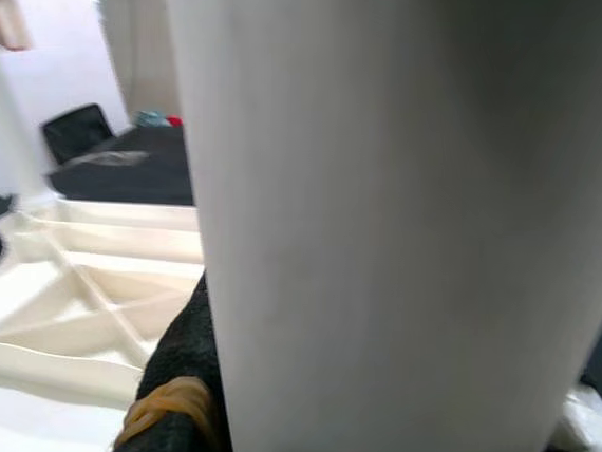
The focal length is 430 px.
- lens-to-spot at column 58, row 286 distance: 38 cm
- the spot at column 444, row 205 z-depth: 5 cm
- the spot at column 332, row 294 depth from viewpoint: 5 cm
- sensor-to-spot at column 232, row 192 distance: 5 cm
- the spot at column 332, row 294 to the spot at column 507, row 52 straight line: 3 cm
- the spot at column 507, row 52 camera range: 4 cm
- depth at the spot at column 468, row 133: 5 cm
